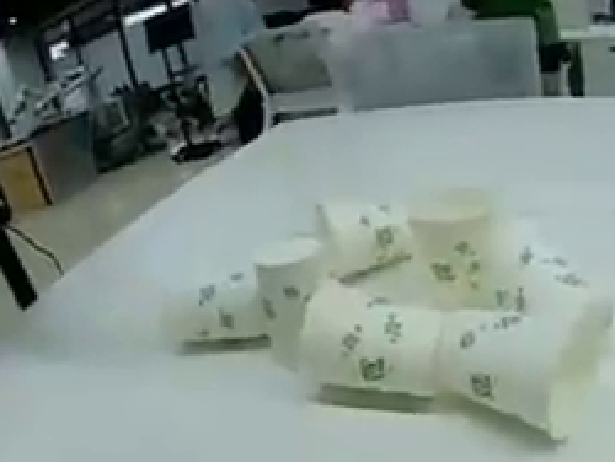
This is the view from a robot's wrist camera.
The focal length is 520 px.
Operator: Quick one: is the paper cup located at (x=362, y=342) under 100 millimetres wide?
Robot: yes
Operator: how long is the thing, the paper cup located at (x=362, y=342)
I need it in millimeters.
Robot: 83 millimetres.
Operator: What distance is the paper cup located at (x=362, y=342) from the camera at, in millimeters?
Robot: I'd estimate 310 millimetres.
